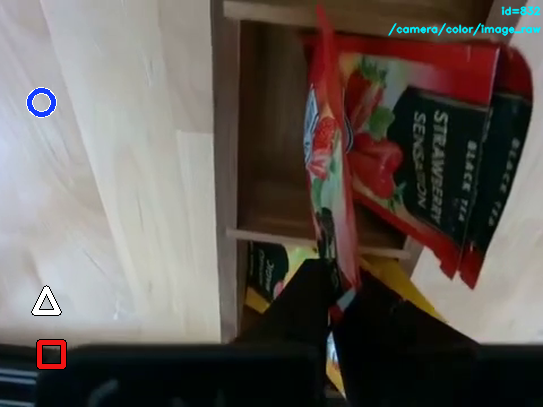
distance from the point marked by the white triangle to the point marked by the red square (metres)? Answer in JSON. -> {"estimate_m": 0.07}
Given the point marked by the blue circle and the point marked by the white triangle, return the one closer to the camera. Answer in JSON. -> {"estimate": "point marked by the blue circle"}
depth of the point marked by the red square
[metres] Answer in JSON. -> {"estimate_m": 0.31}
